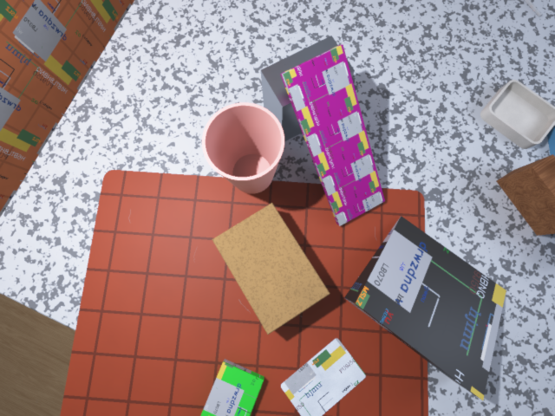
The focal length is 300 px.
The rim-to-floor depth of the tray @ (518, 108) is 0.6 inches.
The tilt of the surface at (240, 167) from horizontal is 0 deg.
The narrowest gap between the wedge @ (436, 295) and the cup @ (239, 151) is 6.1 inches.
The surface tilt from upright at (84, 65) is 0 deg.
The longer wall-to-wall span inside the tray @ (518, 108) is 2.9 inches.
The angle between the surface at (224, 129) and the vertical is 7 deg.
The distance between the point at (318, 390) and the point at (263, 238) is 7.4 inches.
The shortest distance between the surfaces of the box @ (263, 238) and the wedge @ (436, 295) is 1.0 inches.
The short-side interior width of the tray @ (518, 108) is 2.2 inches.
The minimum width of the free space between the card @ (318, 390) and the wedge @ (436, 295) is 1.7 inches.
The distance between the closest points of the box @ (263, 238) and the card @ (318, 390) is 2.1 inches.
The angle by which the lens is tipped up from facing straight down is 10 deg.
